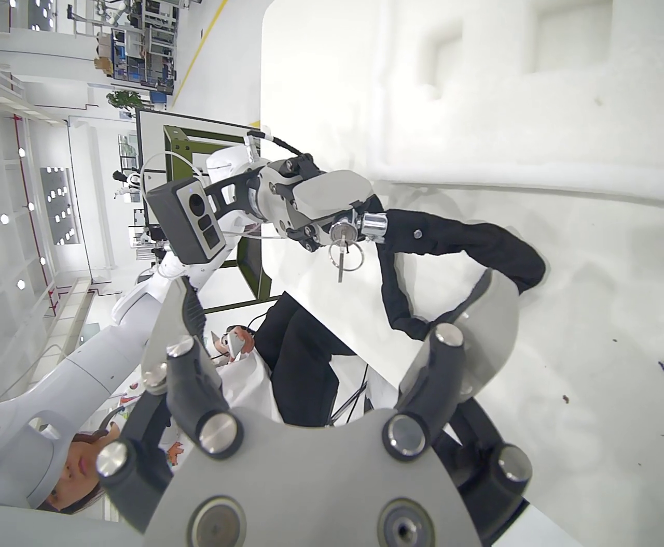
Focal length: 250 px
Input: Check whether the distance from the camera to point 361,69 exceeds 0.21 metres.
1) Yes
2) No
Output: 1
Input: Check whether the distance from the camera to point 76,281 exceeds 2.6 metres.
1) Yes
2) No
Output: 1
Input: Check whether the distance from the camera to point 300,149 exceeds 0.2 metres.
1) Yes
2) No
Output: 1
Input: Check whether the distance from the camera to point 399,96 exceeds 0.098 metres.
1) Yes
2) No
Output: 1
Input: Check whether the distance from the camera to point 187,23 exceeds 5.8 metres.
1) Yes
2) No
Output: 2
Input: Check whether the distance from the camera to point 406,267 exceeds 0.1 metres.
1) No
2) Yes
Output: 2
